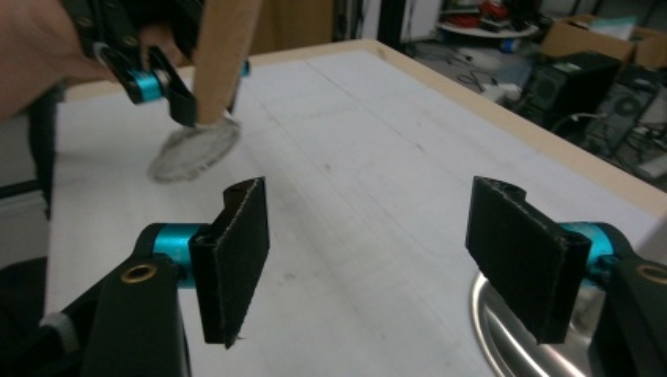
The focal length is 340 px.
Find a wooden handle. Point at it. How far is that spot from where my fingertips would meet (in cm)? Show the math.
Where the fingertips would meet: pixel (360, 214), depth ≈ 11.2 cm
Wooden handle: pixel (235, 30), depth ≈ 13.8 cm
Forward = object depth - fingertip depth = 13.8 - 11.2 = 2.6 cm
Right of the fingertips ≈ -4.8 cm
Down from the fingertips ≈ -7.3 cm
Distance = √(forward² + right² + down²) = √(2.6² + (-4.8)² + (-7.3)²) = 9.1 cm
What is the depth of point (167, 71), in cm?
17.1
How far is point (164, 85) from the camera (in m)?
0.171
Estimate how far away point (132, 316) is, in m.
0.052
